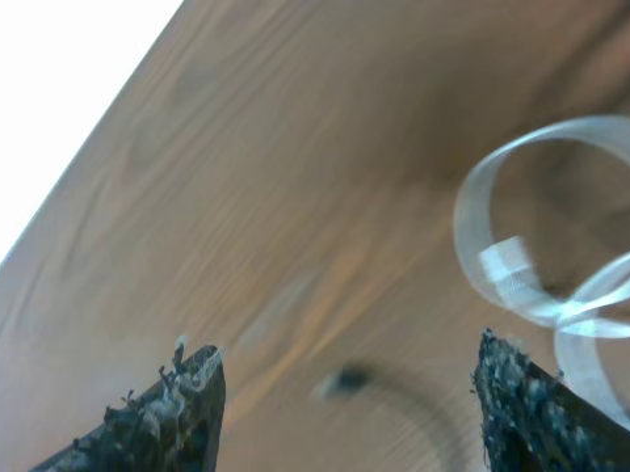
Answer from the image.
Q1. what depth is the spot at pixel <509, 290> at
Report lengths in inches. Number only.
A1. 8.8

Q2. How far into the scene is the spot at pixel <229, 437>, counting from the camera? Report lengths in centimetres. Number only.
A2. 31.1

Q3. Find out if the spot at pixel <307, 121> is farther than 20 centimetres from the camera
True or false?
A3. true

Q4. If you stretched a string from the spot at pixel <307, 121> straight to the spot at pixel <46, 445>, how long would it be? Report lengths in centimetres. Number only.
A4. 40.2

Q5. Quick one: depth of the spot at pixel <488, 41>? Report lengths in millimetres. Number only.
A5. 251

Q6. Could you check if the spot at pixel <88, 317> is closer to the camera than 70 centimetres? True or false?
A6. true

